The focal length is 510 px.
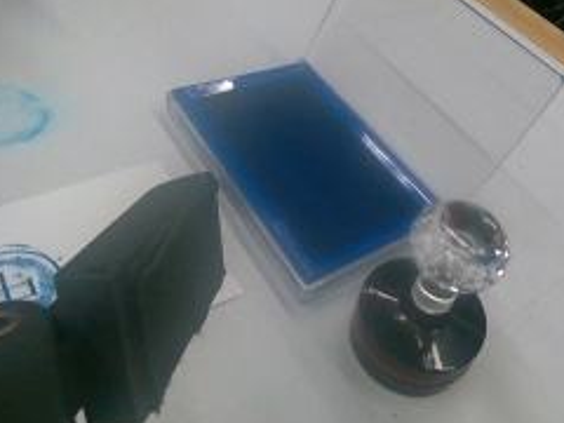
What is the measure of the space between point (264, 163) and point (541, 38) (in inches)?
14.03

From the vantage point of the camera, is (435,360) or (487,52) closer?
(435,360)

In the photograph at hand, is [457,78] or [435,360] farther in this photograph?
[457,78]

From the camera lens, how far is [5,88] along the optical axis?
286mm

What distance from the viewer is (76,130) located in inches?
10.74

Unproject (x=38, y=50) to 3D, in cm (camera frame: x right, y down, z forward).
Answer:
(-13.5, -9.1, 30.9)

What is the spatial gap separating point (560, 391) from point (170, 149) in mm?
217

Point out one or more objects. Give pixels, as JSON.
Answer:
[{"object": "clear knob", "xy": [424, 304]}]

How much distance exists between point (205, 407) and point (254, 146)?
0.12 m

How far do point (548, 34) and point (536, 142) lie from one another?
219mm

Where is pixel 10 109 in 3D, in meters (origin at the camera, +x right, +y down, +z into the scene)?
(-0.133, -0.051, 0.277)

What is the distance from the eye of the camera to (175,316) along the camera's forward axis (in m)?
0.08

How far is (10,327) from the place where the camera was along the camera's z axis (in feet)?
0.22

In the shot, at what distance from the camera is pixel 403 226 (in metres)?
0.24

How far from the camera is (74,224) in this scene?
23.6 cm

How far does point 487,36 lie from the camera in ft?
0.73

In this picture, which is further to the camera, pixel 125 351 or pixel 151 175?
pixel 151 175

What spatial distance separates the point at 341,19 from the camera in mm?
293
